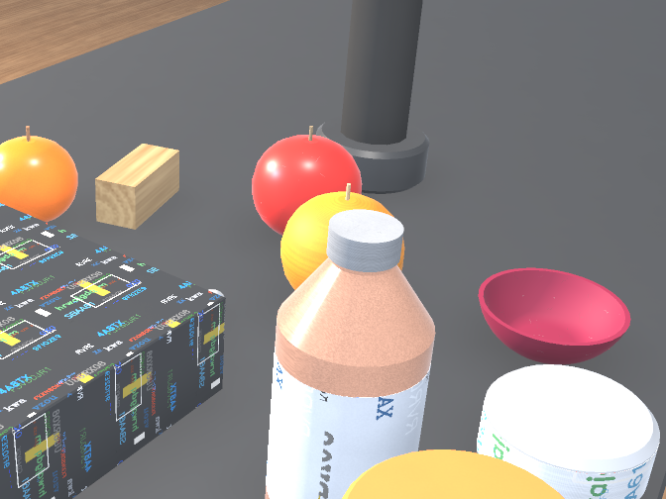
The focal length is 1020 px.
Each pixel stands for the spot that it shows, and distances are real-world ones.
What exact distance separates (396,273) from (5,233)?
10.24 inches

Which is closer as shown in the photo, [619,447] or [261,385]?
[619,447]

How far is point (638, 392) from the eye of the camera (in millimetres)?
584

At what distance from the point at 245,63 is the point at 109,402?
65.0 centimetres

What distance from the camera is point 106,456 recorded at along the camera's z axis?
1.575ft

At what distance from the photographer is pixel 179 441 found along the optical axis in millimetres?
512

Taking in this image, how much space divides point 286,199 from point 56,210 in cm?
15.8

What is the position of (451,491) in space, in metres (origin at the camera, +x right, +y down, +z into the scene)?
(0.038, 0.077, 0.327)

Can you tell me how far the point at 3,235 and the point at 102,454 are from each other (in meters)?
0.156

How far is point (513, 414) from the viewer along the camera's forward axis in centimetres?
49.6

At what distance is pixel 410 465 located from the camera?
0.336 meters

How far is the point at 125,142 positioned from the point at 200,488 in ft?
1.427

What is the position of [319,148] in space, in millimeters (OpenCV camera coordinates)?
(-9, -68, 688)

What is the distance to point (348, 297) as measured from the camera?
404 mm

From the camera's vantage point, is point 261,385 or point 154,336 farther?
point 261,385

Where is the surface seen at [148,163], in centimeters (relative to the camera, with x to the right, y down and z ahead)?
(-13.3, -6.2, 73.3)

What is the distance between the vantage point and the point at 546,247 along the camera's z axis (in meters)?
0.739

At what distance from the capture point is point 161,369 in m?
0.496

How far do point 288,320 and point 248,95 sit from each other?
590mm

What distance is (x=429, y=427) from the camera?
0.539m
